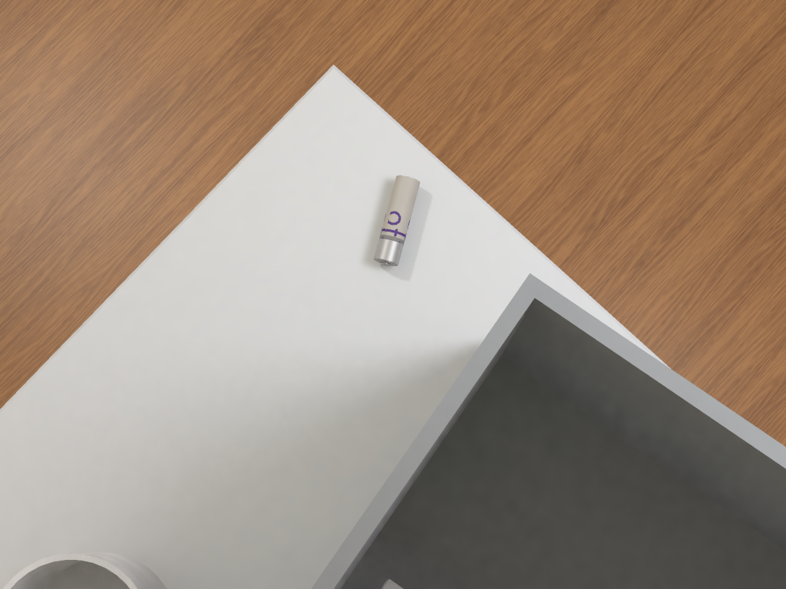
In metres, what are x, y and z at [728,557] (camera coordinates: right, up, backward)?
(0.185, -0.145, -0.882)

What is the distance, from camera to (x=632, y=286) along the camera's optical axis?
1547 millimetres

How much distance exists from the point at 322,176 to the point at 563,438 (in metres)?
0.202

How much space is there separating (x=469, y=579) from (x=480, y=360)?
238mm

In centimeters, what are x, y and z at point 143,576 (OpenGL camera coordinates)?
(-13.1, -14.8, -84.2)

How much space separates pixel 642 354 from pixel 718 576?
249mm

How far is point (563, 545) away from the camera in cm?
88.3

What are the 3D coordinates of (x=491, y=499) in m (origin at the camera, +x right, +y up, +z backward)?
(0.055, -0.114, -0.887)

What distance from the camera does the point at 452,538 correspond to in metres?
0.884

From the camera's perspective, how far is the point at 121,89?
1.577 metres

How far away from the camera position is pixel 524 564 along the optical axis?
882 millimetres

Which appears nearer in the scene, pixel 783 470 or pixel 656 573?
pixel 783 470

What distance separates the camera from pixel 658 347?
153.8cm

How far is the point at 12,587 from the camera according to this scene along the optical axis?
2.612 feet

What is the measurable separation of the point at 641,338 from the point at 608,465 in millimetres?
662

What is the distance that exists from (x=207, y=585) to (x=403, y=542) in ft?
0.363

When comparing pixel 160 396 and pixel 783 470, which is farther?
pixel 160 396

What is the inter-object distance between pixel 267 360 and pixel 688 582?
10.40 inches

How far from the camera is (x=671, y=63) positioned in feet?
5.186

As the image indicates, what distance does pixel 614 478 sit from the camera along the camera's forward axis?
0.889 metres
